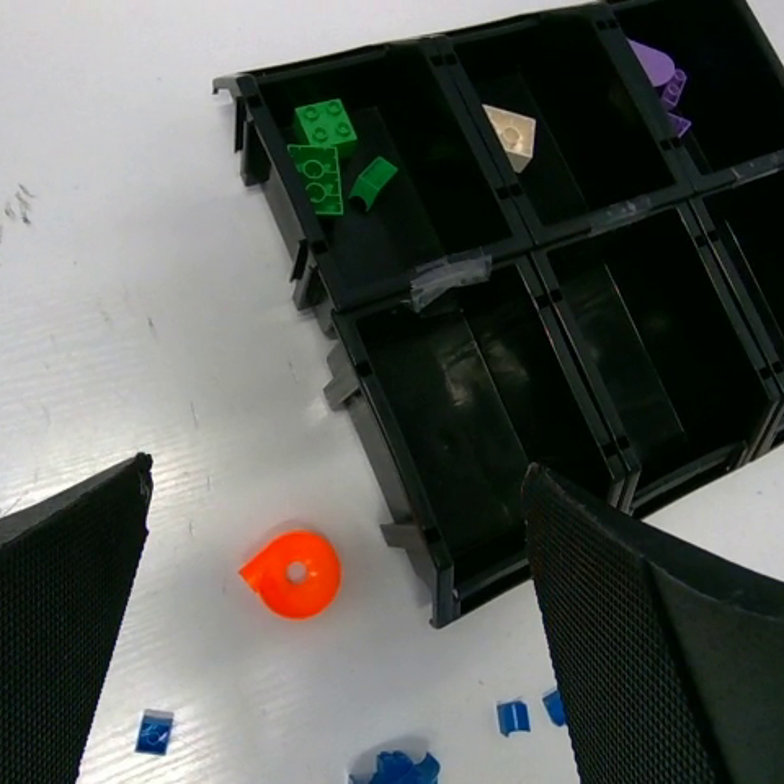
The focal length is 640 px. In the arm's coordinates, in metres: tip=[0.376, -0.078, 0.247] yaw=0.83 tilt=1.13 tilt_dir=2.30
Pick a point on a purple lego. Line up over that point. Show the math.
Purple lego: at (660, 69)
Spot straight below the gripper: (263, 519)
Gap right in the image ≈ 0.249 m
Gap up in the image ≈ 0.304 m
Image right, in the arm's axes = (cos(yaw), sin(yaw)) = (cos(0.83), sin(0.83)) = (0.675, 0.738)
Image up, in the arm's axes = (-sin(yaw), cos(yaw)) = (-0.738, 0.675)
Move = gap right × image right + gap up × image up = 0.249 × (0.675, 0.738) + 0.304 × (-0.738, 0.675) = (-0.056, 0.389) m
New position = tip + move = (0.376, -0.078) + (-0.056, 0.389) = (0.320, 0.311) m
Distance to move = √((-0.056)² + 0.389²) = 0.393 m
Lined up to begin with (within 0.02 m)? 0.393 ≥ 0.02, so no
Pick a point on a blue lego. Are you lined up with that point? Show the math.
Blue lego: at (155, 727)
Spot straight below the gripper: (263, 519)
Gap right in the image ≈ -0.052 m
Gap up in the image ≈ -0.110 m
Image right, in the arm's axes = (cos(yaw), sin(yaw)) = (cos(0.83), sin(0.83)) = (0.675, 0.738)
Image up, in the arm's axes = (-sin(yaw), cos(yaw)) = (-0.738, 0.675)
Move = gap right × image right + gap up × image up = -0.052 × (0.675, 0.738) + (-0.110) × (-0.738, 0.675) = (0.046, -0.113) m
New position = tip + move = (0.376, -0.078) + (0.046, -0.113) = (0.422, -0.191) m
Distance to move = √(0.046² + (-0.113)²) = 0.122 m
Lined up (within 0.02 m)? 0.122 ≥ 0.02, so no
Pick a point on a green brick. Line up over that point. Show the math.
Green brick: at (322, 123)
Spot straight below the gripper: (263, 519)
Gap right in the image ≈ 0.023 m
Gap up in the image ≈ 0.249 m
Image right, in the arm's axes = (cos(yaw), sin(yaw)) = (cos(0.83), sin(0.83)) = (0.675, 0.738)
Image up, in the arm's axes = (-sin(yaw), cos(yaw)) = (-0.738, 0.675)
Move = gap right × image right + gap up × image up = 0.023 × (0.675, 0.738) + 0.249 × (-0.738, 0.675) = (-0.168, 0.185) m
New position = tip + move = (0.376, -0.078) + (-0.168, 0.185) = (0.208, 0.107) m
Distance to move = √((-0.168)² + 0.185²) = 0.250 m
Lined up to begin with (within 0.02 m)? 0.250 ≥ 0.02, so no
